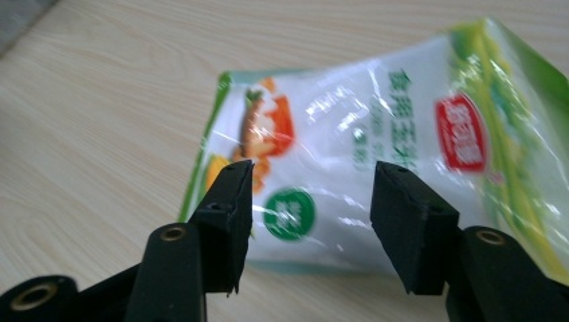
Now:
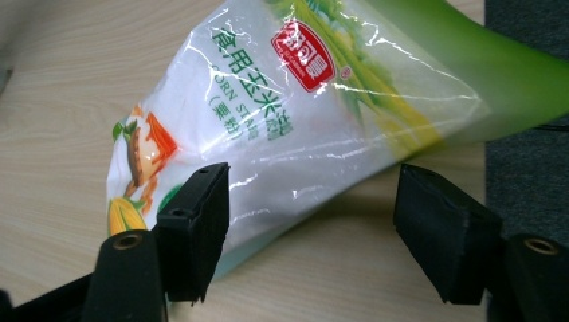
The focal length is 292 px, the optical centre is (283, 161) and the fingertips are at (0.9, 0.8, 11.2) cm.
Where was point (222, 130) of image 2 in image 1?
[349, 153]
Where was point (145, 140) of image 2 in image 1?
[264, 115]
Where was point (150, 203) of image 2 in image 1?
[262, 187]
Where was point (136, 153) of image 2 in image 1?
[249, 121]
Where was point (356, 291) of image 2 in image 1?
out of view
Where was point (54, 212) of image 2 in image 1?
[111, 141]
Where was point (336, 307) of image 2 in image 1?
out of view
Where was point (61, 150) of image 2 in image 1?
[129, 81]
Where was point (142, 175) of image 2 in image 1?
[250, 147]
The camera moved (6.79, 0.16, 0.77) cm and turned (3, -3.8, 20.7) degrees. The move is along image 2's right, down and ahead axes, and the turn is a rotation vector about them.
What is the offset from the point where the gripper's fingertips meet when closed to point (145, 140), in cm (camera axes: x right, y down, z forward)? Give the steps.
Match in image 1: (264, 115)
Lens distortion: small
Corrected for the turn = (264, 115) rotated by (-3, 3.8, -20.7) degrees = (271, 136)
Shift in x = 271 - 145 = 126 px
Pixels from centre = 271 - 283 = -12 px
Depth = (focal length * move right - pixels from centre * move ahead) / shift = (292 * 6.79 - (-12) * 0.77) / 126 = (1982.68 - (-9.24)) / 126 = 1991.92 / 126 = 15.8 cm
Right of the camera = (x - centre x) * depth / focal length = (145 - 283) * 15.8 / 292 = -7.5 cm
Down from the camera = (y - centre y) * depth / focal length = (140 - 161) * 15.8 / 292 = -1.1 cm
Offset = (right, down, depth) - fingertips = (-7.5, -1.1, 15.8) - (0.9, 0.8, 11.2) = (-8.4, -1.9, 4.6) cm
Between the fingers? no
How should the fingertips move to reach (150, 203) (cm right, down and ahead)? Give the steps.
Match in image 1: (262, 187)
Lens distortion: small
Corrected for the turn = (262, 187) rotated by (-3, 3.8, -20.7) degrees = (294, 204)
Shift in x = 294 - 150 = 144 px
Pixels from centre = 294 - 283 = 11 px
Depth = (focal length * move right - pixels from centre * move ahead) / shift = (292 * 6.79 - 11 * 0.77) / 144 = (1982.68 - 8.47) / 144 = 1974.21 / 144 = 13.7 cm
Right of the camera = (x - centre x) * depth / focal length = (150 - 283) * 13.7 / 292 = -6.2 cm
Down from the camera = (y - centre y) * depth / focal length = (203 - 161) * 13.7 / 292 = 2.0 cm
Offset = (right, down, depth) - fingertips = (-6.2, 2.0, 13.7) - (0.9, 0.8, 11.2) = (-7.1, 1.2, 2.5) cm
Between the fingers? no
